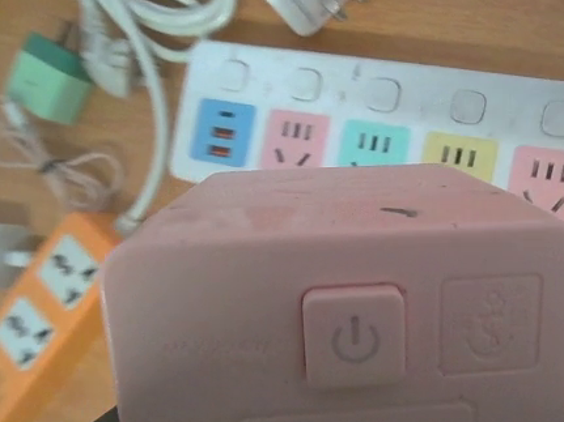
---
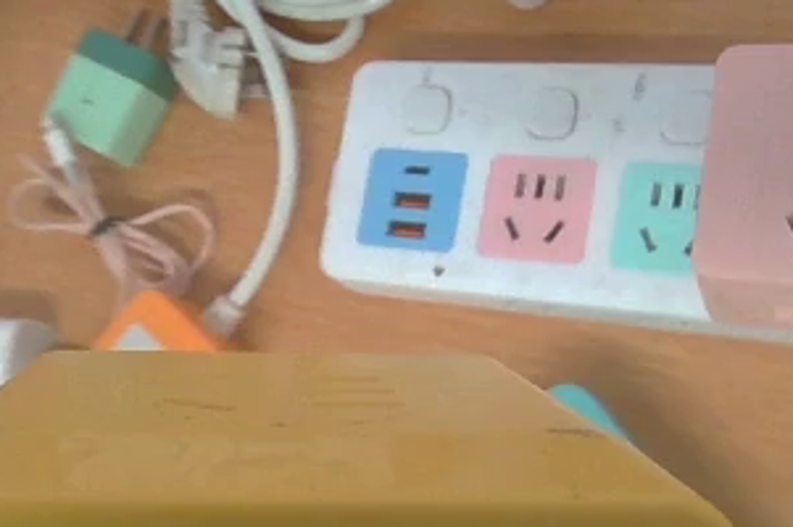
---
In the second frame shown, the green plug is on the left.
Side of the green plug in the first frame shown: left.
